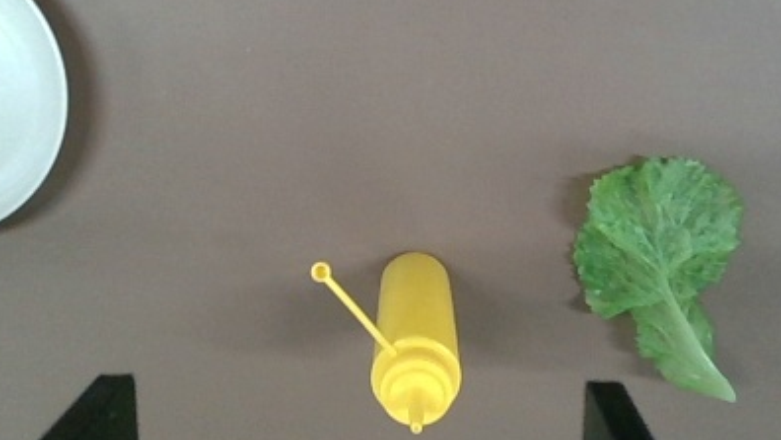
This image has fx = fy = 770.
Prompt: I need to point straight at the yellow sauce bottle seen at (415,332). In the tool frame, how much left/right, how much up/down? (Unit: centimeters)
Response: Move 1.2 centimeters to the right and 8.3 centimeters down.

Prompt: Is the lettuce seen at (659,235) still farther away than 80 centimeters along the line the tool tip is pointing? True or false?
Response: false

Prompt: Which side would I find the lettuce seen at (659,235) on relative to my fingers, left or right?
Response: For the lettuce seen at (659,235), it's right.

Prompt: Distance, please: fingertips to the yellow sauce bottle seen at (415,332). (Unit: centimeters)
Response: approx 25.3 centimeters

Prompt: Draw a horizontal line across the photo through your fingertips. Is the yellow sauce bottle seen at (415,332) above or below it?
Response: The yellow sauce bottle seen at (415,332) appears above the fingertips in the photo.

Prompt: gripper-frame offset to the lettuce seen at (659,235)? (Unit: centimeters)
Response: The hand-frame displacement from the fingertips to the lettuce seen at (659,235) is 17.7 centimeters to the right, 5.9 centimeters down and 34.3 centimeters forward.

